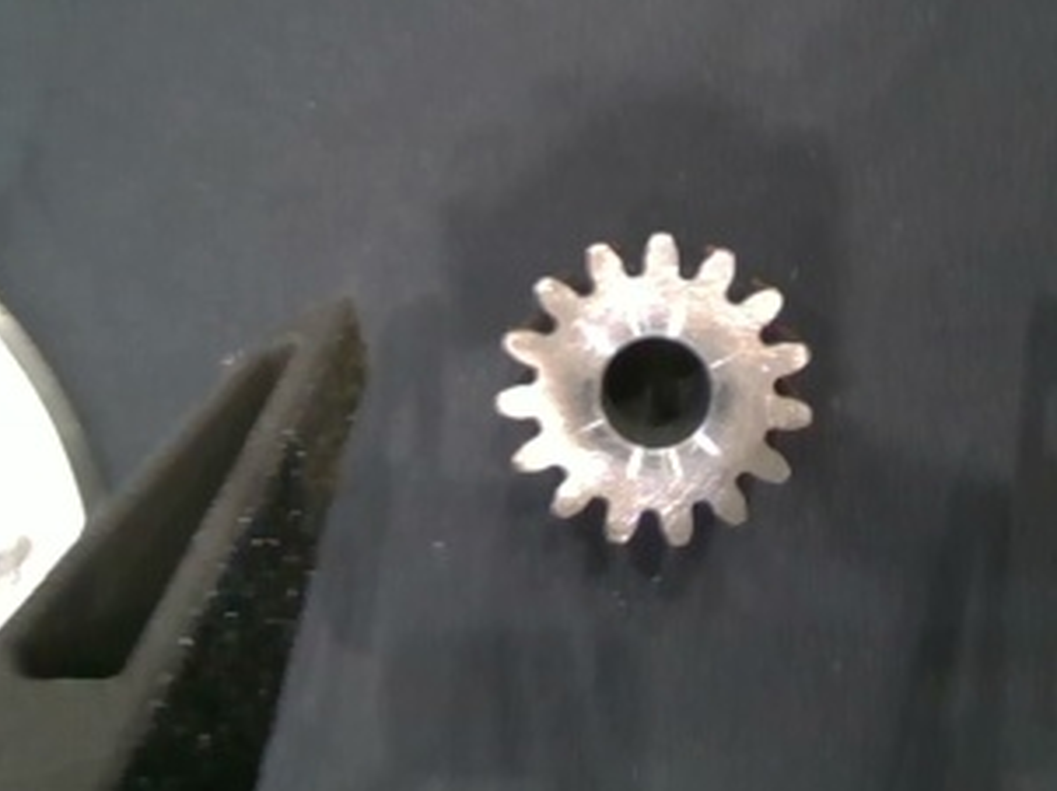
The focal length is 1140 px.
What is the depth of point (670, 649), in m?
0.183
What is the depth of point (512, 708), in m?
0.184
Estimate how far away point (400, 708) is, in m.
0.184
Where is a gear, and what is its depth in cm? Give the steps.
Location: (687, 362)
Opposite edges: (654, 239), (654, 512)
Span in pixels = 512 − 239 = 273 px
Actual span ≈ 3.9 cm
Depth = focal length × actual span / span in pixels = 1140 × 3.9 / 273 = 16.3 cm
